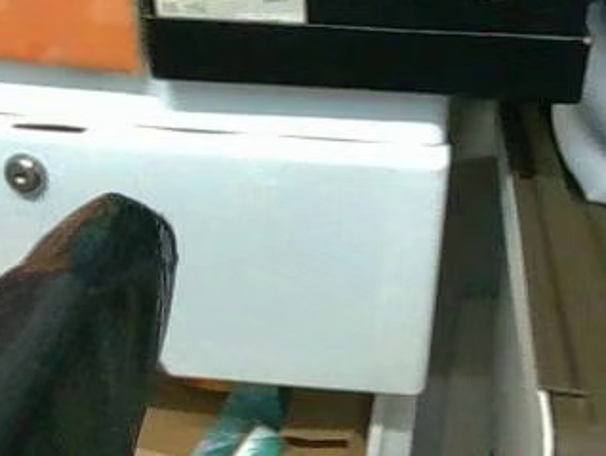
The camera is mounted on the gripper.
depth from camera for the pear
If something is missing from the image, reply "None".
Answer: None
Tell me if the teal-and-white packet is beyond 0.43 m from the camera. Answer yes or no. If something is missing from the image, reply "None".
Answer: Yes
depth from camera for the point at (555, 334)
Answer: Its depth is about 0.282 m.
